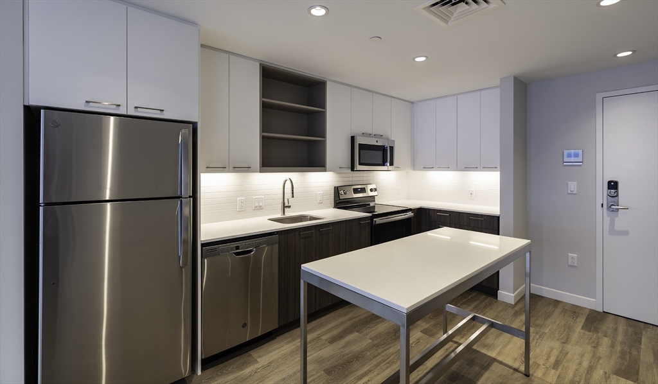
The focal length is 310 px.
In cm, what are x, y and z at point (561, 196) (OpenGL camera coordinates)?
(254, -5, -343)

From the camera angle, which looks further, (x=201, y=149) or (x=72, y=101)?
(x=201, y=149)

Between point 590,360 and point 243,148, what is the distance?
3.20 m

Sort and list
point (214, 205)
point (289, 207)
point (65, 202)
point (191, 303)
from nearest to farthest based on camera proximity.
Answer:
point (65, 202), point (191, 303), point (214, 205), point (289, 207)

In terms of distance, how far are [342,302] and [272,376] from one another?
4.22ft

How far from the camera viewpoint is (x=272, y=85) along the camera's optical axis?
3.32m

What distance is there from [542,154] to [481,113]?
823 millimetres

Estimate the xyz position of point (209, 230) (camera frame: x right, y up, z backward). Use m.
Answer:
(-0.95, -0.31, -2.49)

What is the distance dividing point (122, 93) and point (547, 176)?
13.3ft

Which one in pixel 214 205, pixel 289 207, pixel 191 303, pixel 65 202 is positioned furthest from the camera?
pixel 289 207

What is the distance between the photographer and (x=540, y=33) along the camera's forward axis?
7.56 ft

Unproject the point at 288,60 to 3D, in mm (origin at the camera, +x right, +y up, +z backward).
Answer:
(-371, 1215, -2898)

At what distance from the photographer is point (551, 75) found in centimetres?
330

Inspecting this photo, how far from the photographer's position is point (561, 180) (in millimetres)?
3426

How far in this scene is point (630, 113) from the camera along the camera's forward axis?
2996 mm

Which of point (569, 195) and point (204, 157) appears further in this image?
point (569, 195)

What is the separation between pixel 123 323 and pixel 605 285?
426cm

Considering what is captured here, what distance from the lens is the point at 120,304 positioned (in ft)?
6.06

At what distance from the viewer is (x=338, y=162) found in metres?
3.58

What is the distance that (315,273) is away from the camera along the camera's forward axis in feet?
5.24

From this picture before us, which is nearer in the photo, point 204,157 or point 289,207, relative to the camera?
point 204,157

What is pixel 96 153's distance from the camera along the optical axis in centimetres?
175

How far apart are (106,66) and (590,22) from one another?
3126 mm
